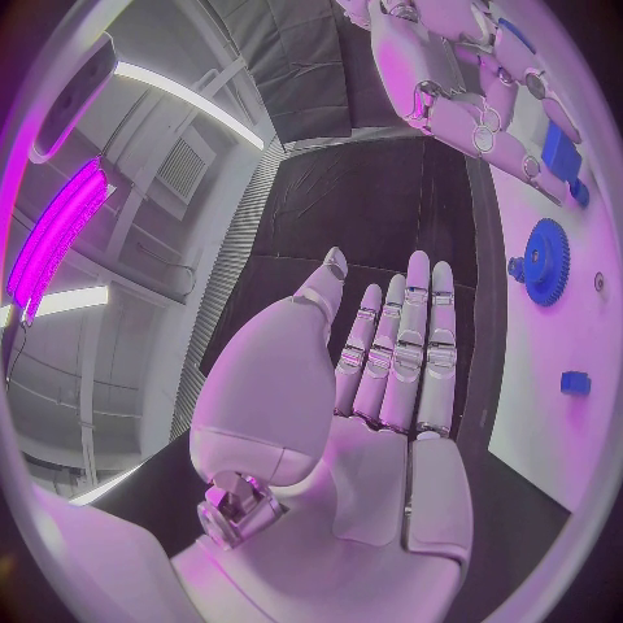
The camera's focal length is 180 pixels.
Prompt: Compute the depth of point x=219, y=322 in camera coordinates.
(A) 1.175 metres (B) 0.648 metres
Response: A

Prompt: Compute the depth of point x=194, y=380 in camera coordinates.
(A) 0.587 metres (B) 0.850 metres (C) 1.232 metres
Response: C

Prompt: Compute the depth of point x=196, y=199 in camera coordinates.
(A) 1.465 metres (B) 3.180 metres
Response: A

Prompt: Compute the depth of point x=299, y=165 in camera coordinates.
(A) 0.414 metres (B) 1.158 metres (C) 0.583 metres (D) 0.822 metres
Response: B

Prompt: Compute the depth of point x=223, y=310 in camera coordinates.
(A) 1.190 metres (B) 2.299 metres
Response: A

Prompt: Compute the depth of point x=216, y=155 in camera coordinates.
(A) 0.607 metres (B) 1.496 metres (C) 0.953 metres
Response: B

